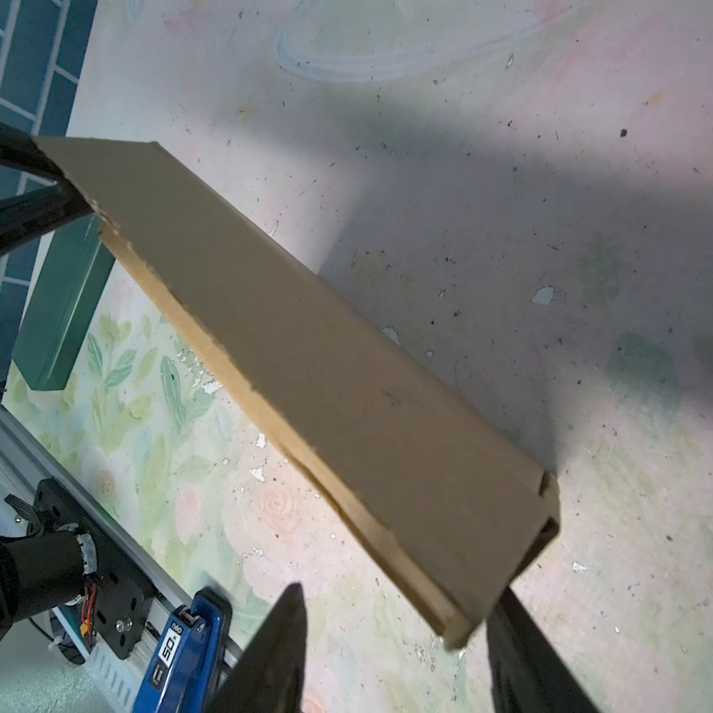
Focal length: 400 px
Right now, the blue stapler is 28.4 cm from the gripper tips.
